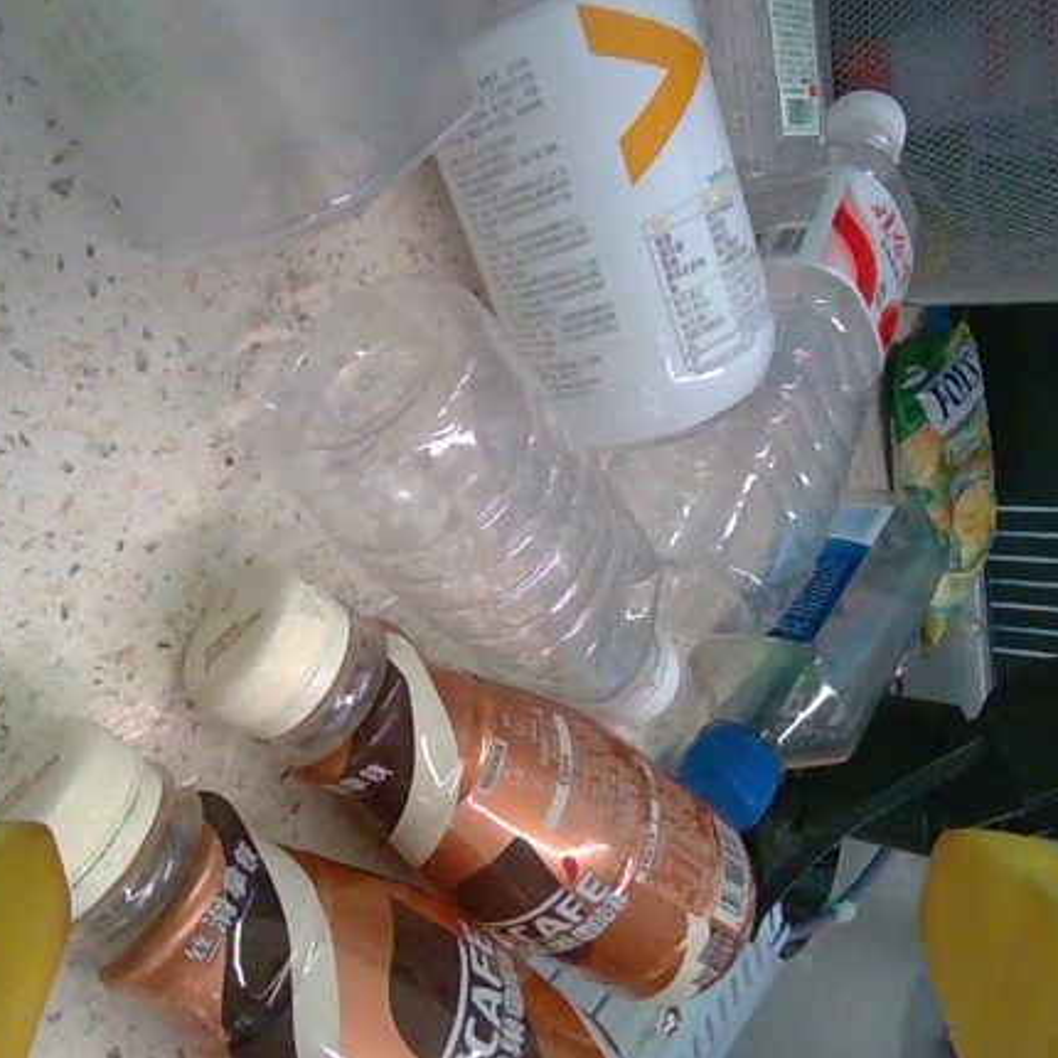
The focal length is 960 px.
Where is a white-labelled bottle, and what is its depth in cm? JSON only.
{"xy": [589, 166], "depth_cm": 20.3}
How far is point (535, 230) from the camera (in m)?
0.212
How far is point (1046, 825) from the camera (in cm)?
32.2
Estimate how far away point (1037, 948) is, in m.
0.075
